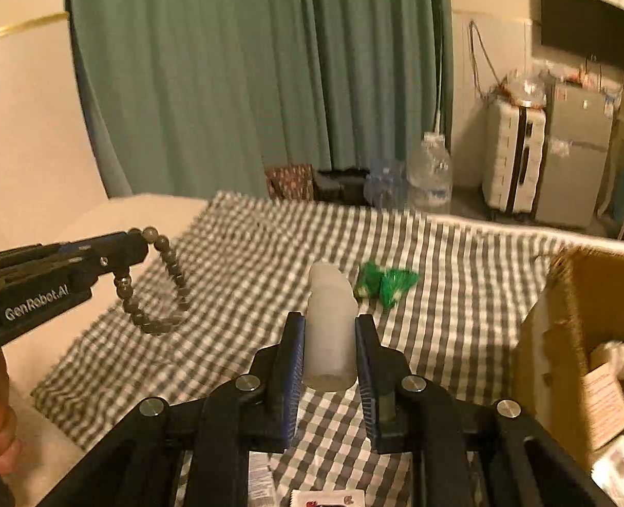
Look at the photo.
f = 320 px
Which sits in front relative to the camera, the cloudy white plastic bottle near (329,333) or the checkered cloth near (458,286)?
=> The cloudy white plastic bottle
So which is further, the small tube near (263,486) or the spot at (142,121)?
=> The spot at (142,121)
Estimate how far from the lens the spot at (216,339) is.
=> ~360mm
camera to the spot at (205,95) distance pls
=> ~1041mm
Camera-to-spot at (393,29) range?
=> ~1499mm
What is the direct line distance between the small tube near (263,486) and the cloudy white plastic bottle near (329,333)?
=> ~201mm
